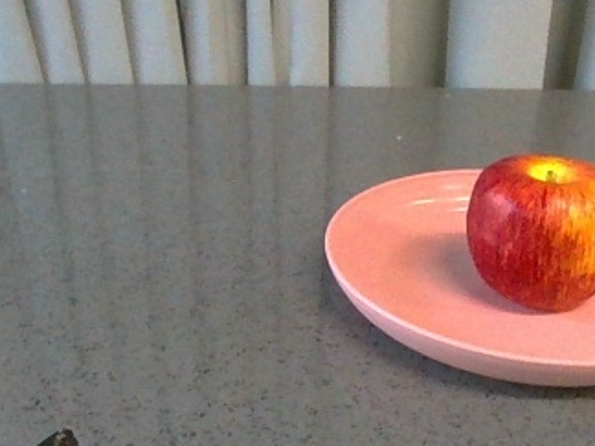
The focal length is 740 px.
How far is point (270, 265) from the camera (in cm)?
39.4
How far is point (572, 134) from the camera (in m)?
0.600
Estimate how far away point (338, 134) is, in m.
0.591
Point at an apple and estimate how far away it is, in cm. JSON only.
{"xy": [546, 228], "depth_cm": 30.9}
